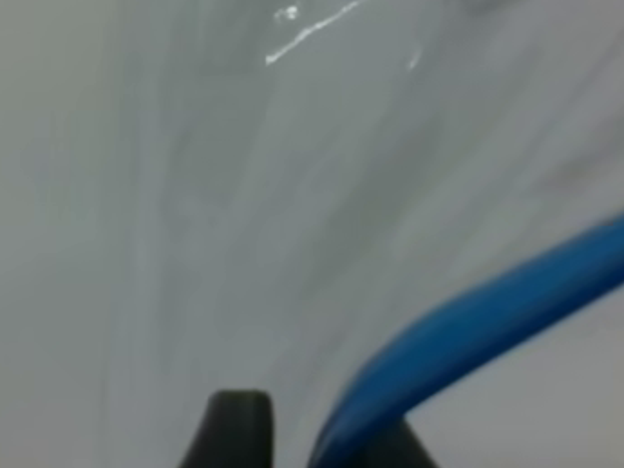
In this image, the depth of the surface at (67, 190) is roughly 8.7 in.
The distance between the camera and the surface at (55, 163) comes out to 8.7 in.
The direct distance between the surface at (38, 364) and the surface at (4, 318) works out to 0.5 in.
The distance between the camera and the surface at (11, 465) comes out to 9.3 in.
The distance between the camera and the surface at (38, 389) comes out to 9.1 in.
